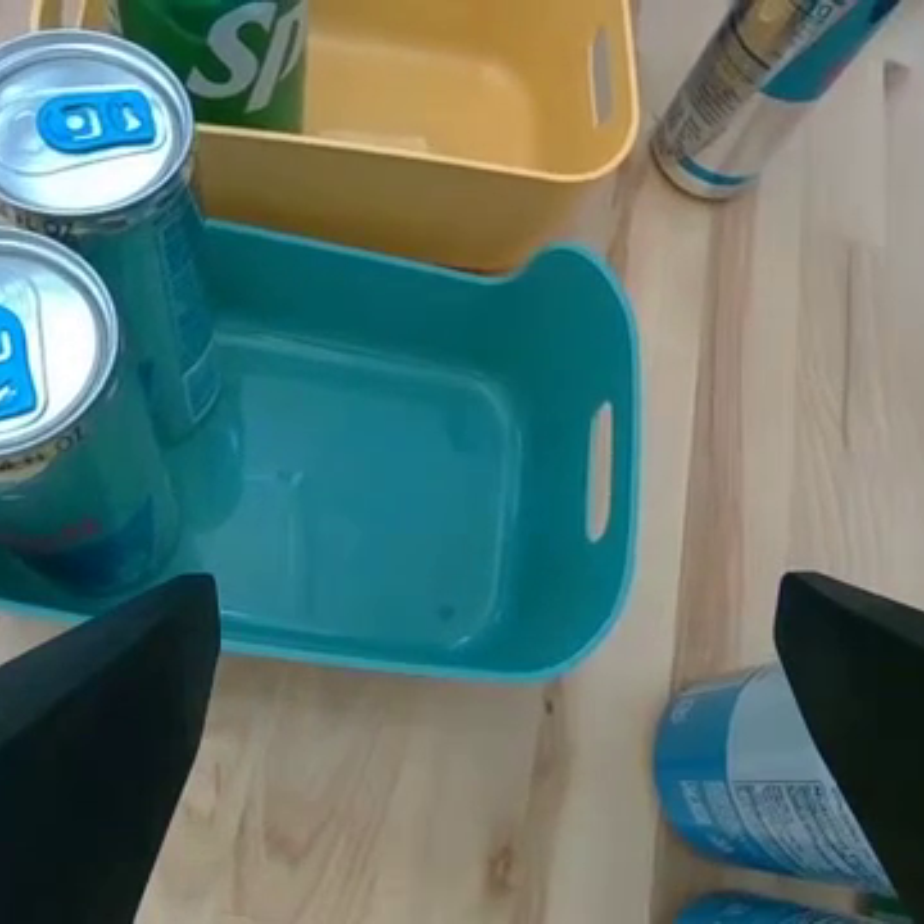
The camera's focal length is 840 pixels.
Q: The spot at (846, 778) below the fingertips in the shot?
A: yes
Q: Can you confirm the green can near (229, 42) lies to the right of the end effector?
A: no
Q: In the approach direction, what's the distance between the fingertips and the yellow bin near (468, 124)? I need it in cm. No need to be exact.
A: 32 cm
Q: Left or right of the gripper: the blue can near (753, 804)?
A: right
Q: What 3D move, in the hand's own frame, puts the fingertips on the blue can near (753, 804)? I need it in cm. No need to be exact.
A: 8 cm right, 12 cm down, 9 cm forward
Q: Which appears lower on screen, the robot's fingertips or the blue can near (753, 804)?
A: the blue can near (753, 804)
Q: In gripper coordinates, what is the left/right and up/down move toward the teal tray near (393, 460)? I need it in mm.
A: 26 mm left, 51 mm down
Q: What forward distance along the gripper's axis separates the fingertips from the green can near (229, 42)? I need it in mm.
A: 187 mm
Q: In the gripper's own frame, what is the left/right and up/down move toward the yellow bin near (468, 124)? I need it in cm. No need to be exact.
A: 1 cm right, 7 cm up
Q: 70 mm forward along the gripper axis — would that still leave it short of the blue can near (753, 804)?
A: yes
